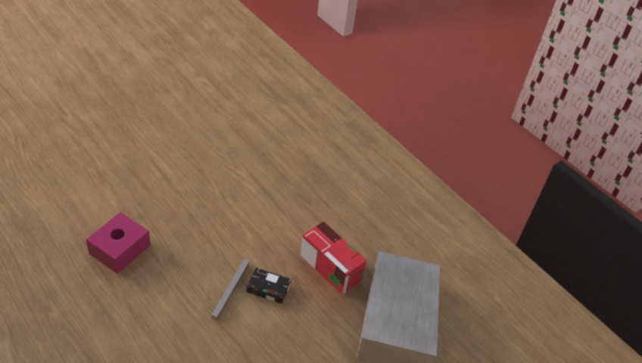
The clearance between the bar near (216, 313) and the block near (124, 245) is 15.2 cm.
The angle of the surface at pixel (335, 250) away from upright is 90°.
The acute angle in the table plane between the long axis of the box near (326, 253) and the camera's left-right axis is 48°.
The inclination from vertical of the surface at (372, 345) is 21°.
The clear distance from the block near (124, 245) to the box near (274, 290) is 17.8 cm.
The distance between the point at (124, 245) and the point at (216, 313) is 18.3 cm.
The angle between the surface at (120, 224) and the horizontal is 1°.
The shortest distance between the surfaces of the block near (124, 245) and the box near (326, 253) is 24.4 cm.
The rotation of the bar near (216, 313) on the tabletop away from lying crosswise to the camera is 69°.
